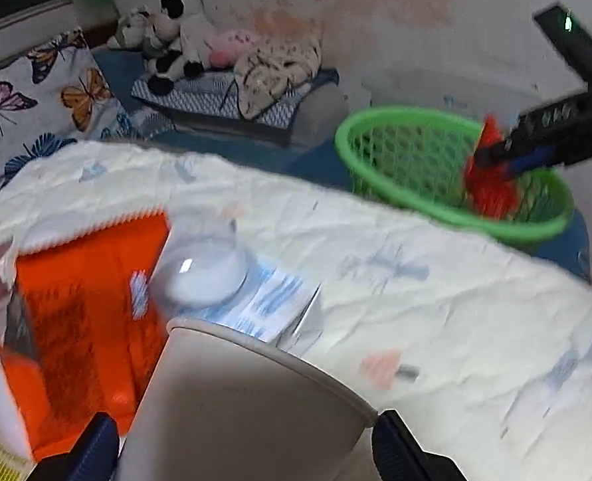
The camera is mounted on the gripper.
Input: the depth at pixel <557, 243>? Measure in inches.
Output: 31.0 inches.
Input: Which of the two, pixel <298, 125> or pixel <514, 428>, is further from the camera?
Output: Pixel <298, 125>.
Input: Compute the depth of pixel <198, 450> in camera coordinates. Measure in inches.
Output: 3.4 inches.
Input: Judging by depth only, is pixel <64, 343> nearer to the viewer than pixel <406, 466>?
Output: No.
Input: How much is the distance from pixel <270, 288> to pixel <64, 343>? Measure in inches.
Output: 4.1 inches.
